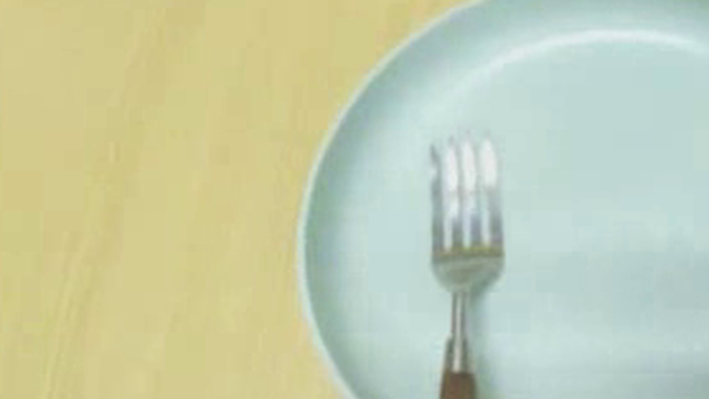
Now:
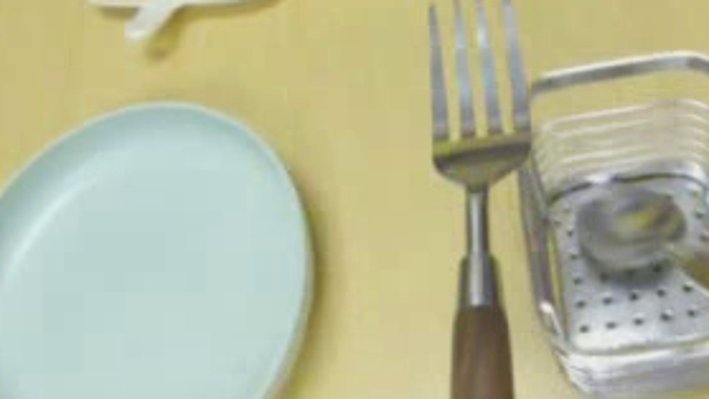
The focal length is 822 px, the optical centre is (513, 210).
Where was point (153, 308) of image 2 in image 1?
[653, 237]
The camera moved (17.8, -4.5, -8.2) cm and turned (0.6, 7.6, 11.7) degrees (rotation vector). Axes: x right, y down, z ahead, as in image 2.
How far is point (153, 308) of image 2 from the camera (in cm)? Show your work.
Match in image 1: (653, 237)
Lens distortion: too large to triangulate
Estimated depth ≈ 35.1 cm
